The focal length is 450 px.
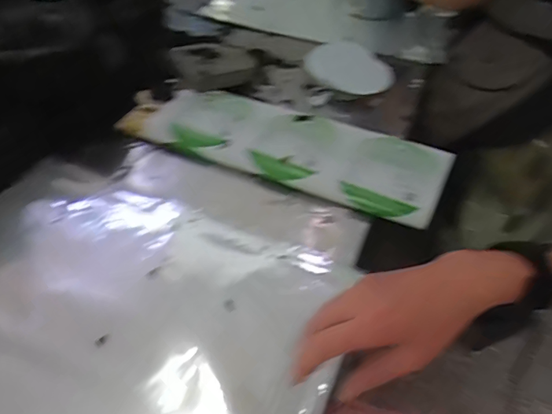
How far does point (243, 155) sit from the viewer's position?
0.719m

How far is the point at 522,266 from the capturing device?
13.04 inches

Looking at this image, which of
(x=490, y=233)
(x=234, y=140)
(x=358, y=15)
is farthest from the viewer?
(x=490, y=233)

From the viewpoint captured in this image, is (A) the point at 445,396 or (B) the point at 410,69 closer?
(B) the point at 410,69

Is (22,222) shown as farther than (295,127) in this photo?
No

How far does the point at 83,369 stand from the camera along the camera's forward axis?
503 mm

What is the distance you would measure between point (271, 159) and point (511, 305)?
44.1 centimetres

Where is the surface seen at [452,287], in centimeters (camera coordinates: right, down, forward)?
(12.9, 5.9, 32.6)

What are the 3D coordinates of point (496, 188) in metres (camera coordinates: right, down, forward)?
(0.523, -0.045, 1.059)

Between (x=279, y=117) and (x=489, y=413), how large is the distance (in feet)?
3.018

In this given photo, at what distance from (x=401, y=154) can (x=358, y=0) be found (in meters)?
0.579

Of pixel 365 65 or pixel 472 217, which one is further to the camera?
pixel 472 217

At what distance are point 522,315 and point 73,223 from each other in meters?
0.579

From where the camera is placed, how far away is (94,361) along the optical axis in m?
0.509

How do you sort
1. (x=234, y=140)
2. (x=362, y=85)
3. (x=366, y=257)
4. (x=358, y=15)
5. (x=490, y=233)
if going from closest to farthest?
(x=366, y=257), (x=234, y=140), (x=362, y=85), (x=358, y=15), (x=490, y=233)

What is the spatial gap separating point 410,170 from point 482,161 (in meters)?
0.453

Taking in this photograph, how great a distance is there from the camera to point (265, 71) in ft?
3.021

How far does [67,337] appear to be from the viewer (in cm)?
52.5

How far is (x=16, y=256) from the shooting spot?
625 mm

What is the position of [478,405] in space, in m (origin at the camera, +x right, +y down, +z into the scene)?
(0.511, 0.500, 1.129)

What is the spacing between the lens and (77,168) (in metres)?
0.724

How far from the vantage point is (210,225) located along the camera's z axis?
2.118 feet

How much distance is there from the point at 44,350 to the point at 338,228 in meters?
0.408
